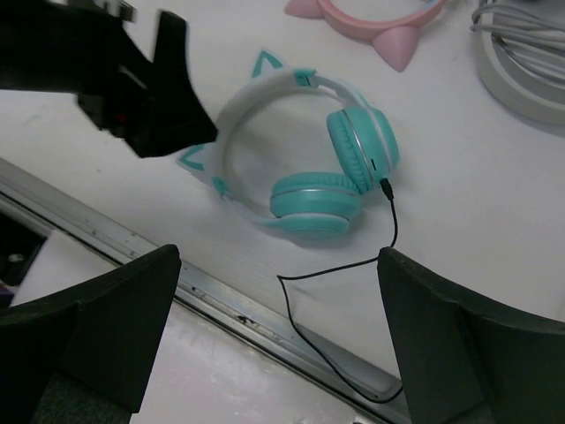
### how far ahead of the gripper tips is the cat ear @ column 267, row 62 along its axis
Report lengths in m. Roughly is fine. Just the number.
0.31

### What side-to-side motion aligns the claw with the cat ear @ column 267, row 62 in m? Roughly is fine. Just the number. Positive means right.
-0.02

